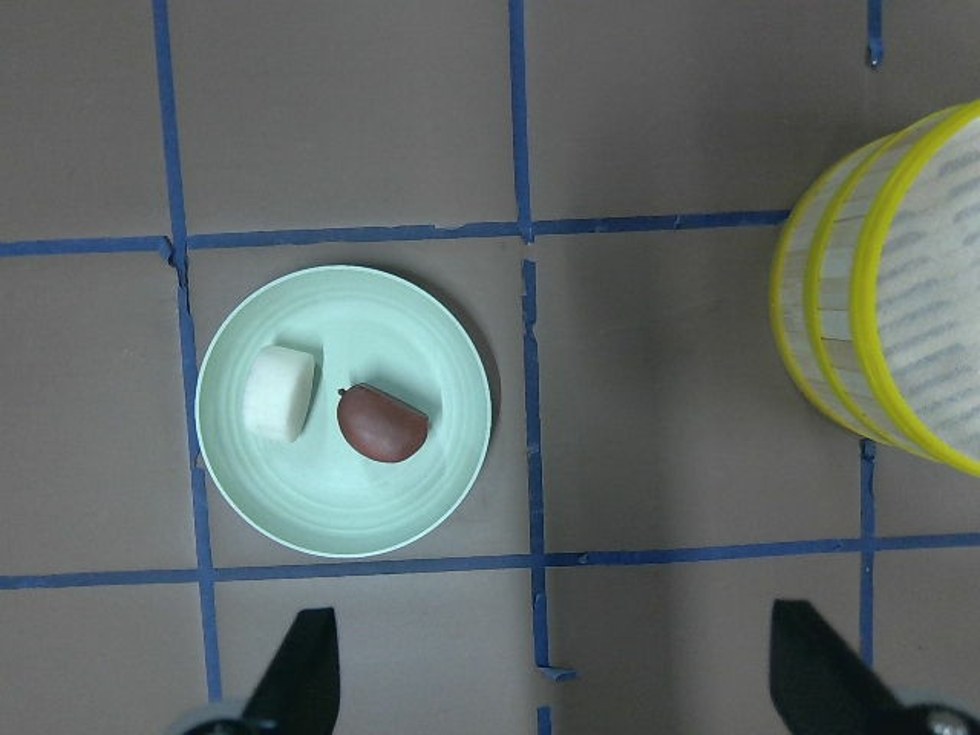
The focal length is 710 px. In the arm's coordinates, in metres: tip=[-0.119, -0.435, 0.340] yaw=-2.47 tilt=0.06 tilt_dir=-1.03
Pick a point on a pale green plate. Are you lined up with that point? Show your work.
Pale green plate: pixel (328, 501)
Going straight down, the gripper lands at: (511, 426)
Gap right in the image ≈ -0.132 m
Gap up in the image ≈ -0.051 m
Image right, in the arm's axes = (cos(yaw), sin(yaw)) = (cos(-2.47), sin(-2.47)) = (-0.783, -0.622)
Image up, in the arm's axes = (-sin(yaw), cos(yaw)) = (0.622, -0.783)
Move = gap right · image right + gap up · image up = -0.132 · (-0.783, -0.622) + (-0.051) · (0.622, -0.783) = (0.072, 0.122) m
Goal = tip + move = (-0.119, -0.435) + (0.072, 0.122) = (-0.047, -0.313) m
Distance to move = √(0.072² + 0.122²) = 0.142 m
Lined up (within 0.02 m)? 0.142 ≥ 0.02, so no
